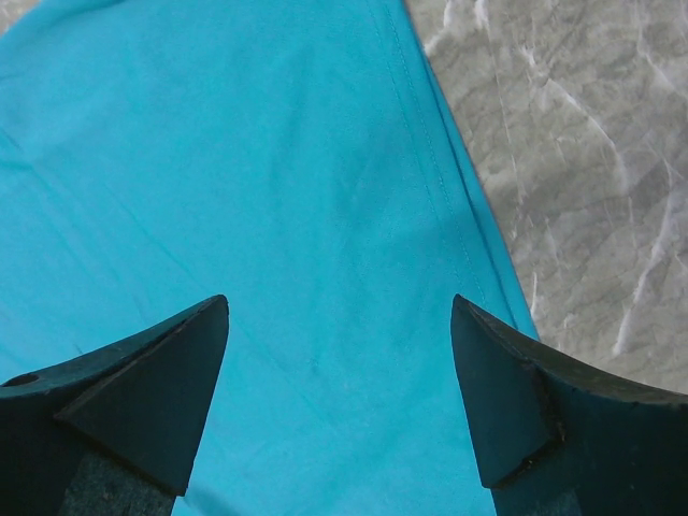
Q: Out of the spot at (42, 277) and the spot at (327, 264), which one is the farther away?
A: spot at (42, 277)
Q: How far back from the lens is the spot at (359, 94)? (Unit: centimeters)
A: 22.4
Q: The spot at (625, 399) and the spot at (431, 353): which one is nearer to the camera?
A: spot at (625, 399)
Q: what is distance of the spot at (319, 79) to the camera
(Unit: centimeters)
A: 22.8
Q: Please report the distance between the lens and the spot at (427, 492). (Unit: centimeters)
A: 25.5
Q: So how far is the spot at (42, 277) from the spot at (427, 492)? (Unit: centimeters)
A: 30.9
